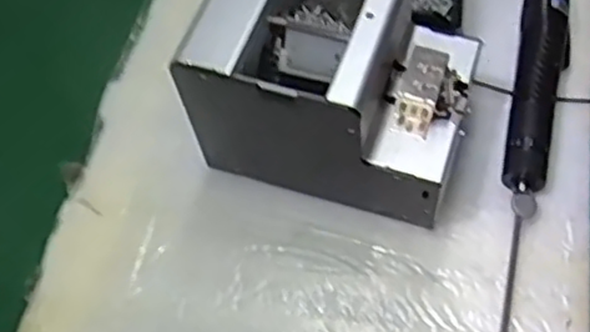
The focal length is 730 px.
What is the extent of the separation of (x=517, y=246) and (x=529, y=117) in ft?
0.320

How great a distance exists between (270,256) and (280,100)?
0.138m

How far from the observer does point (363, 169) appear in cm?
48.8

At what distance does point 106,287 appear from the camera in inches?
21.35

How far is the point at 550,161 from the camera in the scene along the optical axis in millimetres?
533

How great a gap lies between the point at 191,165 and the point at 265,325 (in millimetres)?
138

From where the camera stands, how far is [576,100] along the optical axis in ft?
1.881

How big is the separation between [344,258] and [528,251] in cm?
13.3

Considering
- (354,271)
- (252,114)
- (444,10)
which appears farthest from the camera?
(444,10)

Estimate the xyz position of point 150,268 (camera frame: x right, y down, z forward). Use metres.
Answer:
(-0.103, 0.073, 0.544)

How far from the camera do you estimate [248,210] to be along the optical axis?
55.5cm

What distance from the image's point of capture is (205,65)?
0.447 metres

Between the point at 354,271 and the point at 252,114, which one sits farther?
the point at 354,271

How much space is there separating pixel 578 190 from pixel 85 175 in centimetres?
38.0

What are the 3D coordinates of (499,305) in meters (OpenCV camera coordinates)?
(0.143, 0.097, 0.504)

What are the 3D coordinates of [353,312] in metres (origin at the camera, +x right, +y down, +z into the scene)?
(0.041, 0.101, 0.511)

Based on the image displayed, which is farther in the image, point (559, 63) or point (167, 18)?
point (167, 18)

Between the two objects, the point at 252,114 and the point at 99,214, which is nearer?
the point at 252,114

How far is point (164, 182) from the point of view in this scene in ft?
1.872

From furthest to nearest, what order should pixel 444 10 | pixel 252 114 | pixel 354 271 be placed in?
pixel 444 10 → pixel 354 271 → pixel 252 114

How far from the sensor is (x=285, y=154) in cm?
51.2

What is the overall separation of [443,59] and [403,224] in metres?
0.126

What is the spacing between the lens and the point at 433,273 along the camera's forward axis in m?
0.523
